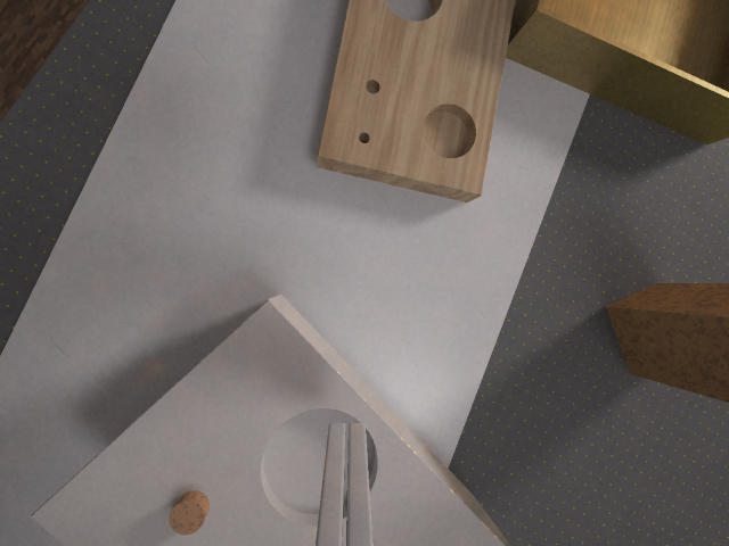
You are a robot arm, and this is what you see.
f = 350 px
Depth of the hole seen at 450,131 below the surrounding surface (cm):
1.0
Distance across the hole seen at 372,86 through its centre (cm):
0.8
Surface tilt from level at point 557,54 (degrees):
90
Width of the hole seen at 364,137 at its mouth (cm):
0.6
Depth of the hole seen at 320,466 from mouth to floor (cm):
0.8
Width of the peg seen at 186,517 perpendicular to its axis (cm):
1.4
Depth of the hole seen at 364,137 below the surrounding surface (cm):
1.1
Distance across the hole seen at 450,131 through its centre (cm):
3.3
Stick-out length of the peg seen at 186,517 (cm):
0.7
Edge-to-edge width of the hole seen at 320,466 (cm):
5.2
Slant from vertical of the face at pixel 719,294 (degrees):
0
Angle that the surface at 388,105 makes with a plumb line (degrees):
90
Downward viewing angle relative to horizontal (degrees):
82
